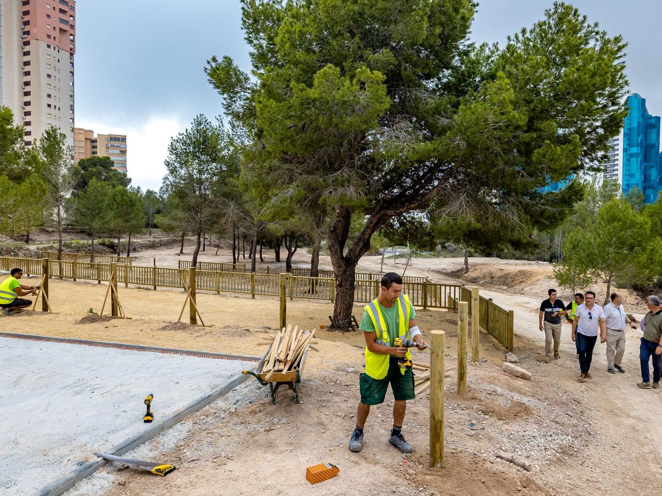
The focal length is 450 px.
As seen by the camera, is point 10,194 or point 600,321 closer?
point 600,321

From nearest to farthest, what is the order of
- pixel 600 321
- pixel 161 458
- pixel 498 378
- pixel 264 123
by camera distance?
pixel 161 458, pixel 498 378, pixel 600 321, pixel 264 123

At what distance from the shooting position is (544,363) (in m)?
9.74

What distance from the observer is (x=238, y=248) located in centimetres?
5231

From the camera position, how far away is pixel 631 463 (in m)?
4.97

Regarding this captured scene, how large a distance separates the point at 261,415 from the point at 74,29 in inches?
3860

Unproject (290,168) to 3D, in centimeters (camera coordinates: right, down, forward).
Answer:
(-99, -209, 1178)

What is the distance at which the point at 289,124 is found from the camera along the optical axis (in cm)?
1046

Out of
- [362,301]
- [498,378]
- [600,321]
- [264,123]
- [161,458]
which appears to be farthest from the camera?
[362,301]

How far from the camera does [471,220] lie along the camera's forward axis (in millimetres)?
9934

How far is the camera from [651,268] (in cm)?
1692

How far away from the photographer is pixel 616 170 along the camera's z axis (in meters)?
69.8

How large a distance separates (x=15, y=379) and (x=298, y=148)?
22.5 feet

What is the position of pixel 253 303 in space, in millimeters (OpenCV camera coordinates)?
(-2737, 2004, 16847)

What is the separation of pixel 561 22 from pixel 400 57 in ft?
12.4

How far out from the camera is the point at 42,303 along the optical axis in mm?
13216

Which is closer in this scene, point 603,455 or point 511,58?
point 603,455

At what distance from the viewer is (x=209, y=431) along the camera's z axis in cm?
505

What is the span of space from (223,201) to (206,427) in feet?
87.6

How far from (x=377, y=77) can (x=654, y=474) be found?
8097mm

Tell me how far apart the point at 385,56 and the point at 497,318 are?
7.25m

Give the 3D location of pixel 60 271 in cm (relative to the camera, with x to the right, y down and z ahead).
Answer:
(-1284, 110, 2299)

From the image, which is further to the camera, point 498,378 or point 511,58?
point 511,58
